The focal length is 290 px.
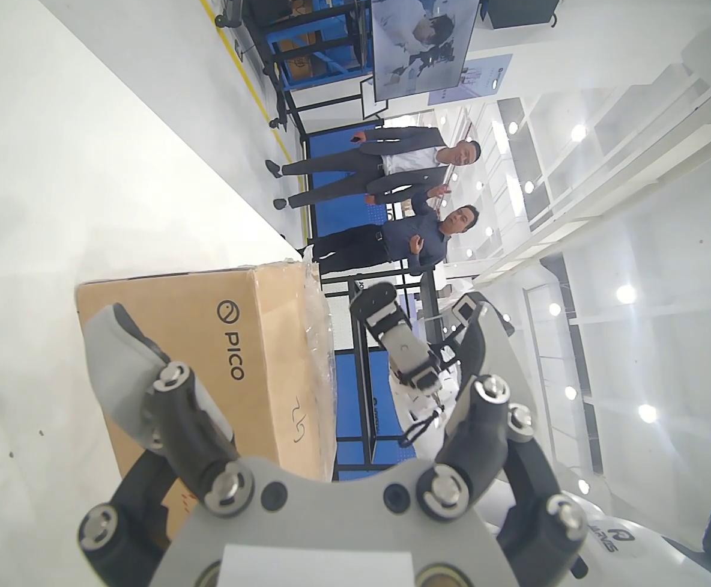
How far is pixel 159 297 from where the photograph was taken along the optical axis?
209 mm

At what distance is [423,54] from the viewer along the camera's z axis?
8.384 feet

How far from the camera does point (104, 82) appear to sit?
0.822 feet

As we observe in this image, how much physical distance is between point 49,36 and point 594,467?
7.250 m

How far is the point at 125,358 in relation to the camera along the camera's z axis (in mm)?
76

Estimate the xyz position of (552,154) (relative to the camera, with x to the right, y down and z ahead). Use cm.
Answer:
(316.0, -223.5, 465.1)

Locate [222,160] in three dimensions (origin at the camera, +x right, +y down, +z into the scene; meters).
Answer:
(-0.840, -0.845, 1.749)

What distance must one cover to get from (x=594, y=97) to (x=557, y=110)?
20.33 inches

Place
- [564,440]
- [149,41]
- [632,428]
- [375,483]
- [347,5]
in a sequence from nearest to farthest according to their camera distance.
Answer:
[375,483]
[149,41]
[347,5]
[632,428]
[564,440]

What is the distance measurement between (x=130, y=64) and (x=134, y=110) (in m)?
1.252

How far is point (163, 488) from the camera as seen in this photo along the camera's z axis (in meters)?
0.075

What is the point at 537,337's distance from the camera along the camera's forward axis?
221.53 inches

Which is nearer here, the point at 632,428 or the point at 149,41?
the point at 149,41

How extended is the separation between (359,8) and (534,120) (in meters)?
3.760

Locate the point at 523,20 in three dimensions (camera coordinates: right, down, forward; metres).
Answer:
(1.731, -2.781, 2.810)

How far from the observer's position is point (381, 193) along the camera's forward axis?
2502 mm

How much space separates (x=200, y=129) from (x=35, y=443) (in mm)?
1816

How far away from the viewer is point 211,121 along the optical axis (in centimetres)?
165.7

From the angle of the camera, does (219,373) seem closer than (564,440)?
Yes

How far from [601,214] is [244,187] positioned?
5493 millimetres

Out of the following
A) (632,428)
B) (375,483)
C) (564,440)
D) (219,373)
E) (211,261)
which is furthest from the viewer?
(564,440)

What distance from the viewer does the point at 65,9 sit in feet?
2.471

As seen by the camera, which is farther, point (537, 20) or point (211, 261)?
point (537, 20)
